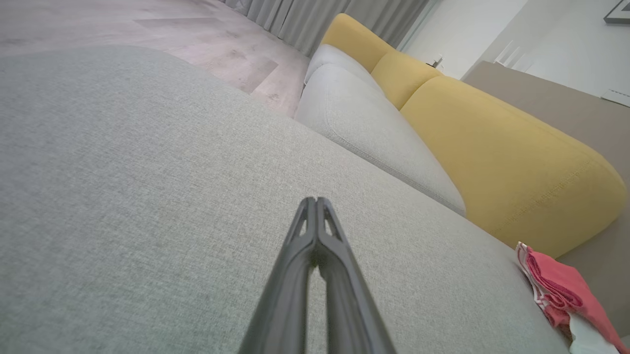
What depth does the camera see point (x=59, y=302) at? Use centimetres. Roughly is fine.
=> Roughly 10 cm.
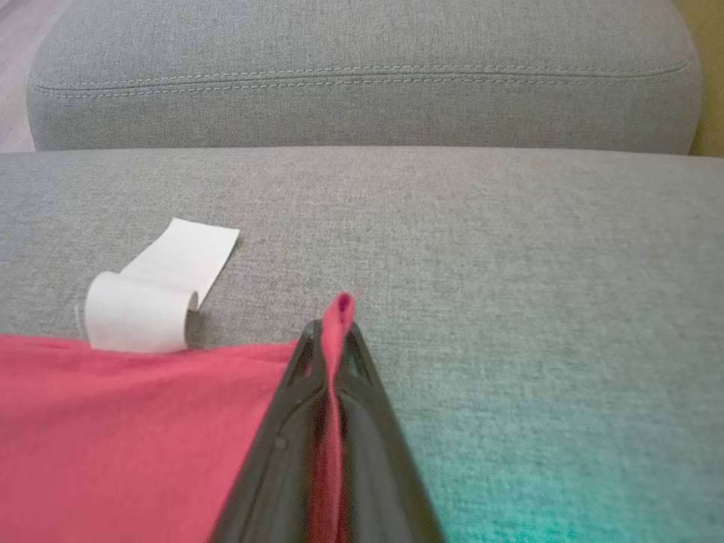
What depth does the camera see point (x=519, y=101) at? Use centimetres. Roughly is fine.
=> Roughly 27 cm.
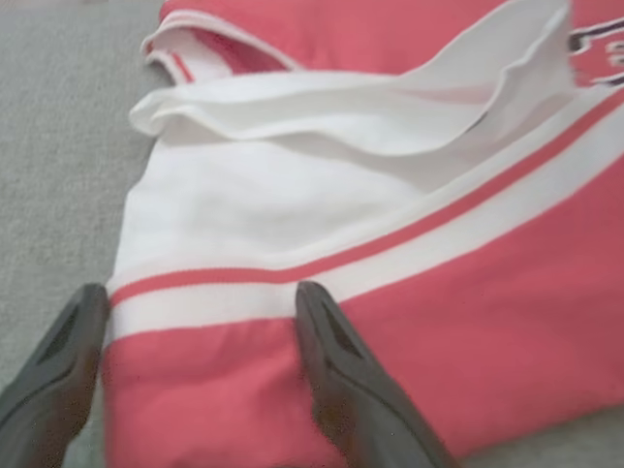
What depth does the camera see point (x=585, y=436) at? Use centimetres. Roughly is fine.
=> Roughly 10 cm.
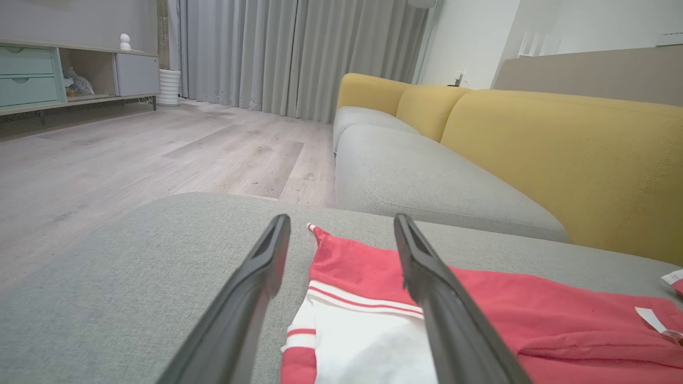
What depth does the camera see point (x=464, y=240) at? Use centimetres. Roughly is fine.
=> Roughly 39 cm.
